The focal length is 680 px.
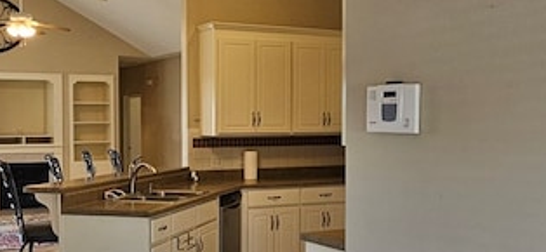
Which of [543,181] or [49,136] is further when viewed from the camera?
[49,136]

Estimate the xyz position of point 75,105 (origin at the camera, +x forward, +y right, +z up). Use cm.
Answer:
(1159, -345, 37)

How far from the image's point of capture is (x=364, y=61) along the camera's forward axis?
2.15 meters

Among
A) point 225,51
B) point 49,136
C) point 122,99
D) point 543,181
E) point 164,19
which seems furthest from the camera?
point 122,99

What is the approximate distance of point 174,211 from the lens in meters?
4.29

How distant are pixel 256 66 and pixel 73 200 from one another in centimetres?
265

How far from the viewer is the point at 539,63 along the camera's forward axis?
165 cm

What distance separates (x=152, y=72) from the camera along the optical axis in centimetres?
1266

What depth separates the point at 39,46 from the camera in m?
11.1

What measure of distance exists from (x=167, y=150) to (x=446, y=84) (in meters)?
10.6

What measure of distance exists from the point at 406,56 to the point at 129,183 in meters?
3.37

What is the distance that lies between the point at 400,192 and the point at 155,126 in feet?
35.4

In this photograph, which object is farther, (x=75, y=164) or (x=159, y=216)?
(x=75, y=164)

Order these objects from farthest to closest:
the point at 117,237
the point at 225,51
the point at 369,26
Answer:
the point at 225,51, the point at 117,237, the point at 369,26

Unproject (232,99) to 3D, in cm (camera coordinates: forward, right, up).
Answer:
(622, -38, 24)

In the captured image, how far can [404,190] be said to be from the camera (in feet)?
6.56

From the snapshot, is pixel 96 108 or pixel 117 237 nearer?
pixel 117 237

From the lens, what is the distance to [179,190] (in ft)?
17.4

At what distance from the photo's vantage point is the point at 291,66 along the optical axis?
6.53m

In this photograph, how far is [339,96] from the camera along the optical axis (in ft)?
22.1

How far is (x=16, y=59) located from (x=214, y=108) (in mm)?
6098

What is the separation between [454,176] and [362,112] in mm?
405

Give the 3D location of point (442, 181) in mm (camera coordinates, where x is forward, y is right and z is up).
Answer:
(1882, 455, -152)
